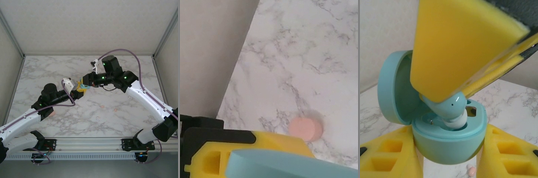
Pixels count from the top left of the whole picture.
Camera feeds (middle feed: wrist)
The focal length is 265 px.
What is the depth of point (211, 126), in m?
0.169
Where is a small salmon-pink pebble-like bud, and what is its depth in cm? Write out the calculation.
Pixel: (305, 128)
Opposite edges: (288, 129), (322, 129)
Apparent size = 322 − 288 = 34 px
Physical size ≈ 5.8 cm
Distance from the camera = focal length × physical size ÷ apparent size = 265 × 5.8 ÷ 34 = 45.2 cm
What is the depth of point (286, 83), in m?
0.522
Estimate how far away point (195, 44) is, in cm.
66.3
